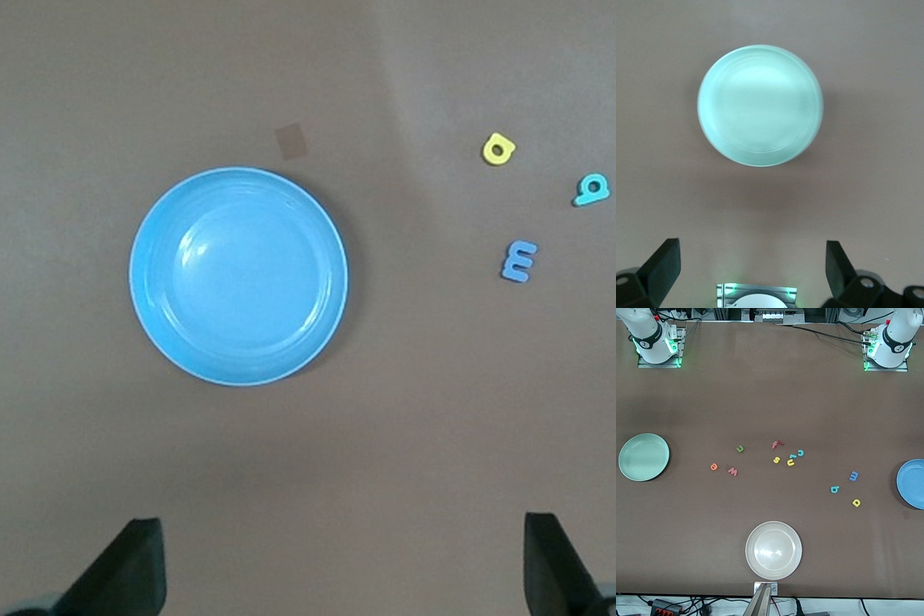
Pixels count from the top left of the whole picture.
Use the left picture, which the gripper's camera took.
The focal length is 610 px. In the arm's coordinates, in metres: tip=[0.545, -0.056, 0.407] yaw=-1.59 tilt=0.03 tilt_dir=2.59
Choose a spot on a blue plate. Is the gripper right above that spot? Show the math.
Blue plate: pixel (239, 277)
Spot straight below the gripper: (381, 311)
Gap right in the picture ≈ -0.132 m
Gap up in the picture ≈ 0.035 m
Picture right, in the arm's axes = (cos(yaw), sin(yaw)) = (cos(-1.59), sin(-1.59)) = (-0.019, -1.000)
Picture up, in the arm's axes = (-sin(yaw), cos(yaw)) = (1.000, -0.019)
Move = gap right × picture right + gap up × picture up = -0.132 × (-0.019, -1.000) + 0.035 × (1.000, -0.019) = (0.038, 0.131) m
New position = tip + move = (0.545, -0.056) + (0.038, 0.131) = (0.583, 0.075) m
Length of the move = √(0.038² + 0.131²) = 0.136 m
Lined up (within 0.02 m)? 0.136 ≥ 0.02, so no
